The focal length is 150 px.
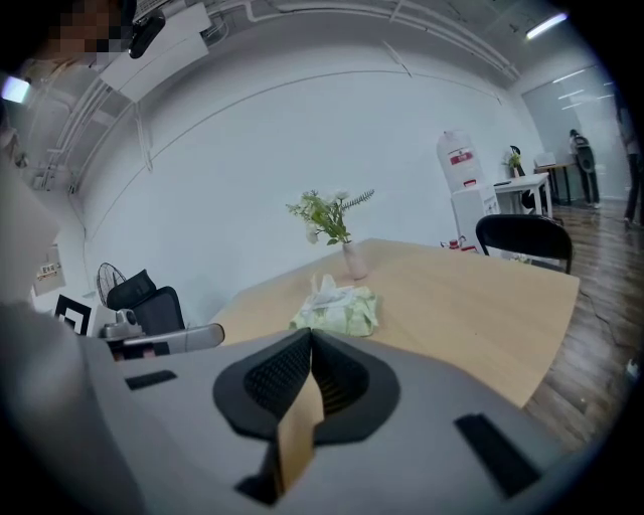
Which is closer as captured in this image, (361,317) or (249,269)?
(361,317)

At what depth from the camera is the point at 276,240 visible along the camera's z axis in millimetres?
961

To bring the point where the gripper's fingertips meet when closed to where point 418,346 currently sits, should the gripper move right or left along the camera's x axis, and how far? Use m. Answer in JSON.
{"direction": "right", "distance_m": 0.154}

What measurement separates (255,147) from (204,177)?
16.29 inches

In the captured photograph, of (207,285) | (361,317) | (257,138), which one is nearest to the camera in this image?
(361,317)

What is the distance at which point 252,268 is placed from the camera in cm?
97.7

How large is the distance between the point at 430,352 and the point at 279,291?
61.8 cm

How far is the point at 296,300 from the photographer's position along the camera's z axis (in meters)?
0.52

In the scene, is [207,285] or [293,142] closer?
[293,142]

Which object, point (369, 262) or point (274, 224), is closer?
point (369, 262)

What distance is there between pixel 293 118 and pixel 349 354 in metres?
1.28

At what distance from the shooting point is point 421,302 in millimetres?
258

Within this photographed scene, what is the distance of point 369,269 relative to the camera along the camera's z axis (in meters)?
0.52

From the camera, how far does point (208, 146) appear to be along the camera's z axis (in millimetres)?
820

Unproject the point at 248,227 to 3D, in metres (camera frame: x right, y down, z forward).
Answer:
(-0.447, -0.187, 0.935)

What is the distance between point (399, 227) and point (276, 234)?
0.86 metres

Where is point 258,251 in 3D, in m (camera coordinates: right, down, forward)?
(-0.384, -0.029, 0.964)

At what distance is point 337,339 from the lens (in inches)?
3.67

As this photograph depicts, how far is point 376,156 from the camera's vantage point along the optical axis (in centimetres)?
91.1

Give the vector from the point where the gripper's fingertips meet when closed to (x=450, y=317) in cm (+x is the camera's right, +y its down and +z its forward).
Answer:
(22.5, 4.7, 8.4)

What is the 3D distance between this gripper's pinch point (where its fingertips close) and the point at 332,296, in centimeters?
18.1

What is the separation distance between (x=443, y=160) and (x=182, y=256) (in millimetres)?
2192

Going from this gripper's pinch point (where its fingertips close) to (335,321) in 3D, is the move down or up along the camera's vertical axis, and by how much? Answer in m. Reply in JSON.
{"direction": "down", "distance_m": 0.059}

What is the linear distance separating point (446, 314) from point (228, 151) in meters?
1.33

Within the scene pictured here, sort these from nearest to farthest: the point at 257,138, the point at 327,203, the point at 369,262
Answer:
the point at 327,203, the point at 369,262, the point at 257,138

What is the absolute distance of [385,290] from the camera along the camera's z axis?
356mm

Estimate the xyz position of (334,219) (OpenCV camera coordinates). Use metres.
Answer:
(0.048, -0.098, 0.396)
